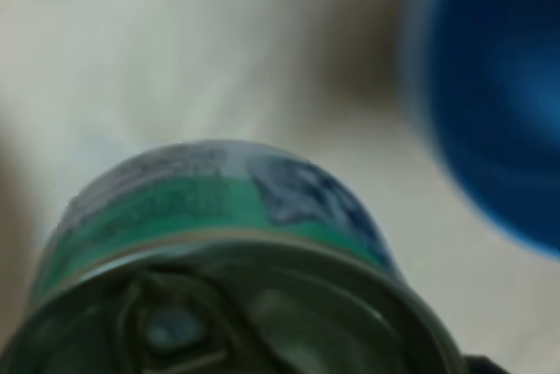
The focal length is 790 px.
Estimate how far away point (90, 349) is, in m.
0.093
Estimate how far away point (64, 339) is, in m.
0.092
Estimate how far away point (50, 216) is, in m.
0.247
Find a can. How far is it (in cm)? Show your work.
Position in the image: (224, 369)
Opposite edges: (13, 340), (449, 340)
Apparent size = 449 - 13 = 436 px
Actual size ≈ 5.0 cm
Distance = focal length · actual size / apparent size = 790 · 5.0 / 436 = 9.1 cm
